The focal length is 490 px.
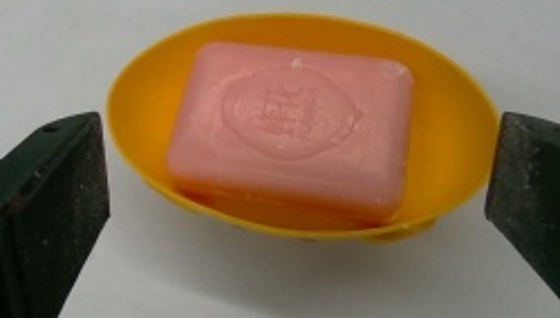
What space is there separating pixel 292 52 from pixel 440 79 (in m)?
0.050

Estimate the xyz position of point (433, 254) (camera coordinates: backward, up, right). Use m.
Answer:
(-0.192, -0.036, 0.058)

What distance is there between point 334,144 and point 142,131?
6.8 centimetres

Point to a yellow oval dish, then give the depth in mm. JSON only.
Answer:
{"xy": [455, 131], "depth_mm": 163}

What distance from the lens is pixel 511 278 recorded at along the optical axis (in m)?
0.187

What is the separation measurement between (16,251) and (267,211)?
9.7 cm

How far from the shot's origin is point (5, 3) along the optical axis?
0.257 m

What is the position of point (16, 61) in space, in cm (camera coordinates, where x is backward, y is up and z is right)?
(-24.3, 5.1, -13.7)

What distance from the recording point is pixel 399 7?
229 mm

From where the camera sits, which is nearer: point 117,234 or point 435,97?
point 435,97

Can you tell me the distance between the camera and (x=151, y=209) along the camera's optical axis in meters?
0.209

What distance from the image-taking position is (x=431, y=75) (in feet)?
0.534

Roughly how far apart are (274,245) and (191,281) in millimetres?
36

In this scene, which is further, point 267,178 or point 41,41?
point 41,41

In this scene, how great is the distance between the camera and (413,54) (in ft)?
0.533

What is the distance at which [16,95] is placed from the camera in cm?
23.6

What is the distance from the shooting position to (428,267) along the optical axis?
0.191 meters

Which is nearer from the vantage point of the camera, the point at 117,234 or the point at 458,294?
the point at 458,294
